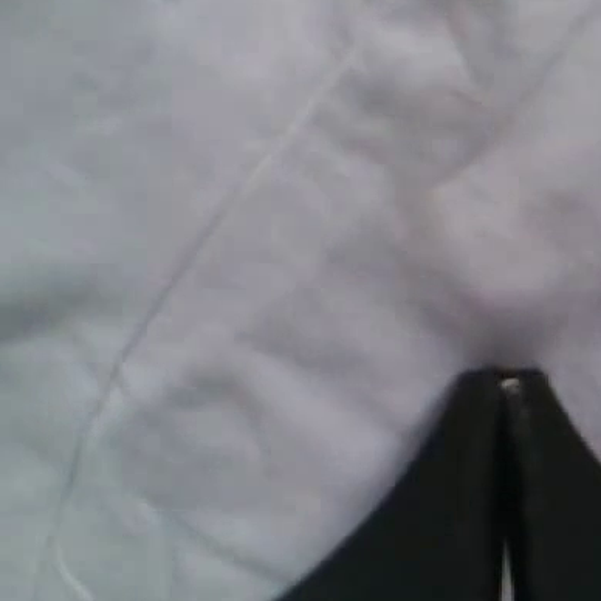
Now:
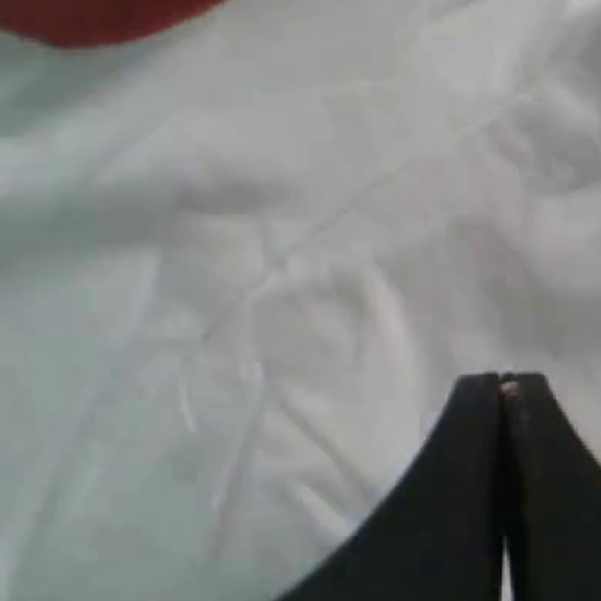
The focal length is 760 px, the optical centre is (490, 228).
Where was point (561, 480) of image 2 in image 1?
on the gripper
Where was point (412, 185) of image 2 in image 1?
hidden
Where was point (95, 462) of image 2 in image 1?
out of view
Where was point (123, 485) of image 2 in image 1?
out of view
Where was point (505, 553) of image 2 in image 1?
on the gripper
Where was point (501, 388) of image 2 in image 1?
on the gripper
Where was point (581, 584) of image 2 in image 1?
on the gripper
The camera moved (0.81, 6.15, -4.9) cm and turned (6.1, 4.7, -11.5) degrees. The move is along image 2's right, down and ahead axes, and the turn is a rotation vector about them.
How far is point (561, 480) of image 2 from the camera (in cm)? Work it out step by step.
Match in image 1: it moves with the camera, so can't triangulate
Depth by eye ≈ 8.4 cm
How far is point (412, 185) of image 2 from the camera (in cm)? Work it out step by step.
Match in image 1: hidden, so can't triangulate
Depth by eye ≈ 15.9 cm
